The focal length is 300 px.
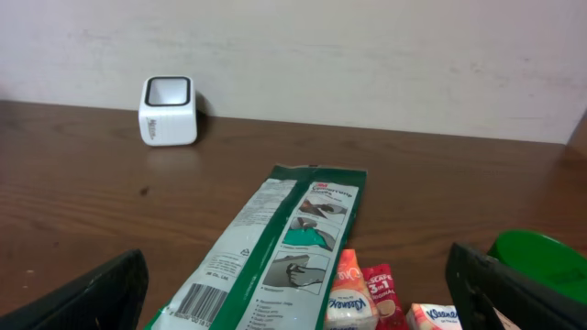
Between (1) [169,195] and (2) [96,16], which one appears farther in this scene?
(2) [96,16]

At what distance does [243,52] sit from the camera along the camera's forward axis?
55.9 cm

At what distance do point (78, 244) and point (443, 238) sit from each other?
41.0cm

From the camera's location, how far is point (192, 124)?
0.490m

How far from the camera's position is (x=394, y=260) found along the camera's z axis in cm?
32.0

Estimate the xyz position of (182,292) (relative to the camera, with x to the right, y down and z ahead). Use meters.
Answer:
(-0.095, 0.112, 0.257)

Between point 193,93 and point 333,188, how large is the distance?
0.298 metres

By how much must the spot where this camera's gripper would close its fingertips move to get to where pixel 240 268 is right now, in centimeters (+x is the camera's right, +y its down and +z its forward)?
(-4.6, 6.1, 17.7)

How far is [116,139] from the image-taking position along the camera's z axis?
51.2 centimetres

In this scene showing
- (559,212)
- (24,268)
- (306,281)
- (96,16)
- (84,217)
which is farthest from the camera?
(96,16)

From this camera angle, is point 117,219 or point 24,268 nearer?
point 24,268

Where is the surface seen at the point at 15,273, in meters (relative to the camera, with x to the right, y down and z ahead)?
(-0.258, 0.103, 0.277)

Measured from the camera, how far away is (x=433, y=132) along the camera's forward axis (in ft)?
2.038

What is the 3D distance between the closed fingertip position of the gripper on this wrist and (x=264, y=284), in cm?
17.6

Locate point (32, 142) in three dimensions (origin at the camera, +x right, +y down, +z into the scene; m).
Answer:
(-0.426, -0.035, 0.486)

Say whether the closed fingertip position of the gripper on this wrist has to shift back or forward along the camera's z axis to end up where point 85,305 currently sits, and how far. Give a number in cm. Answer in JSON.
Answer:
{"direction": "back", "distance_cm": 2.7}

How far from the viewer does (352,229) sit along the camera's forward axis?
359 mm

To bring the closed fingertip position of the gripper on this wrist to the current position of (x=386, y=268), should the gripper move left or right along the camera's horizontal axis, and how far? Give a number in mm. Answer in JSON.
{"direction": "right", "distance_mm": 96}

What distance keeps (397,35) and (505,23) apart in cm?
18.3

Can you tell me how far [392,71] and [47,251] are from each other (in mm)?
577

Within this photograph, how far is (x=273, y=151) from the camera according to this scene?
0.513 m

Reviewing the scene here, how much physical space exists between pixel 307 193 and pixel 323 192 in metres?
0.021

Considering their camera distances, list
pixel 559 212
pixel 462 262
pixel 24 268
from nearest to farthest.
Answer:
pixel 462 262
pixel 24 268
pixel 559 212

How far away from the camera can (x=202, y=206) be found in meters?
0.376

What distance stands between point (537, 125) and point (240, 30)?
2.030ft

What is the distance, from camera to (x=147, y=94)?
493 mm

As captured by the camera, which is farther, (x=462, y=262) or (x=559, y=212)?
(x=559, y=212)
